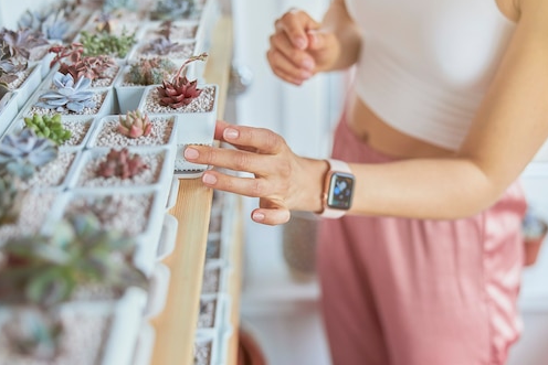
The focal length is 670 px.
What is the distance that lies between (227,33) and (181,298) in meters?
0.65

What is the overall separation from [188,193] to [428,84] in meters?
0.41

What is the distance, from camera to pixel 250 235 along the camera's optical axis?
1411 mm

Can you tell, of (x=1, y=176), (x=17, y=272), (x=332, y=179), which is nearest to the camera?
(x=17, y=272)

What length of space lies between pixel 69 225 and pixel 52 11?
0.48 metres

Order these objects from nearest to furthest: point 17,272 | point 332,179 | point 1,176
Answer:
1. point 17,272
2. point 1,176
3. point 332,179

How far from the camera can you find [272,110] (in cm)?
130

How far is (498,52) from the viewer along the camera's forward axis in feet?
2.47

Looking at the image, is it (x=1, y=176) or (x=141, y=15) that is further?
(x=141, y=15)

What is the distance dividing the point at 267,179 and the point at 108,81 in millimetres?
182

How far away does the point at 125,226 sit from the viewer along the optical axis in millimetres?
446

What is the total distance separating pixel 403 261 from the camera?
93 centimetres

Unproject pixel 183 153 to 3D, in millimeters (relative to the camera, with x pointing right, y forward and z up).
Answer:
(-75, 565, 24)

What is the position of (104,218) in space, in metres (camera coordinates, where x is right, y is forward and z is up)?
(-0.11, 0.45, -0.02)

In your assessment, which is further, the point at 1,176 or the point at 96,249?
the point at 1,176

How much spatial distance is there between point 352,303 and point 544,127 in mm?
472

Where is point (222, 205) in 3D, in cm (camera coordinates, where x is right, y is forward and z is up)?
(-8, 106, -4)

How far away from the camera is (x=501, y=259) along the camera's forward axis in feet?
3.09

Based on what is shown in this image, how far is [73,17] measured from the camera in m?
0.85

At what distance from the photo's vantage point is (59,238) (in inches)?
15.8

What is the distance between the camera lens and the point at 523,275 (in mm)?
1299

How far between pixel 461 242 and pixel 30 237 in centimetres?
64

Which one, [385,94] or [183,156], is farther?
[385,94]
